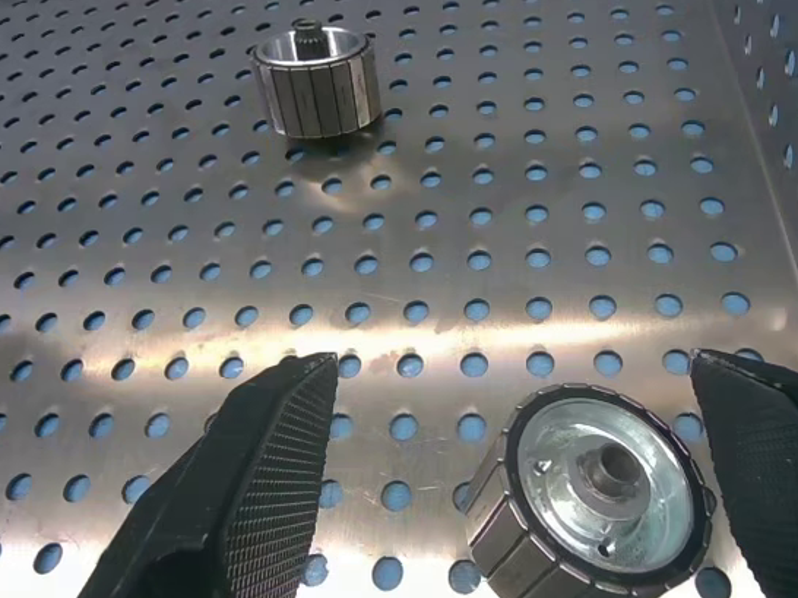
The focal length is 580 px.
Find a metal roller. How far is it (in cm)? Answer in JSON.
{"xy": [314, 69], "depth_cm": 17.2}
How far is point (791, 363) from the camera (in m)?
0.14
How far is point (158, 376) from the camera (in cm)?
15.6
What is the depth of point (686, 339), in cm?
14.6
